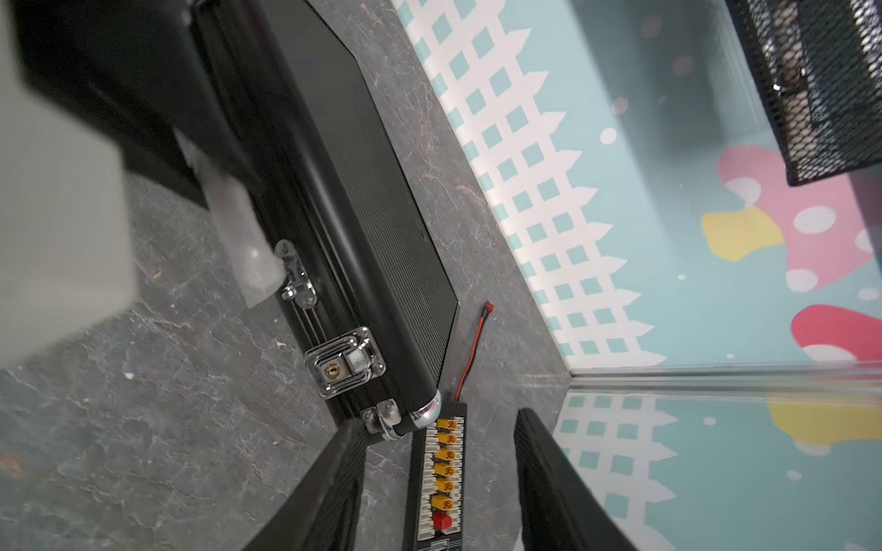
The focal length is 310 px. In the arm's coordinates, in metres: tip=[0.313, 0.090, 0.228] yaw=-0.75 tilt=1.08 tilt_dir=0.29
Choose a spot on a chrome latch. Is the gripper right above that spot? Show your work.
Chrome latch: pixel (344, 362)
Where the gripper would land: (244, 418)
Error right in the picture ≈ 0.003 m
Error up in the picture ≈ 0.029 m
Picture right, in the arm's axes = (cos(yaw), sin(yaw)) = (cos(-0.75), sin(-0.75)) = (0.732, -0.682)
Picture up, in the arm's axes = (-sin(yaw), cos(yaw)) = (0.682, 0.732)
Move = error right × picture right + error up × picture up = 0.003 × (0.732, -0.682) + 0.029 × (0.682, 0.732) = (0.022, 0.019) m
Goal = tip + move = (0.313, 0.090) + (0.022, 0.019) = (0.335, 0.109) m
Distance to move = √(0.022² + 0.019²) = 0.029 m
Lined up (within 0.02 m)? 0.029 ≥ 0.02, so no
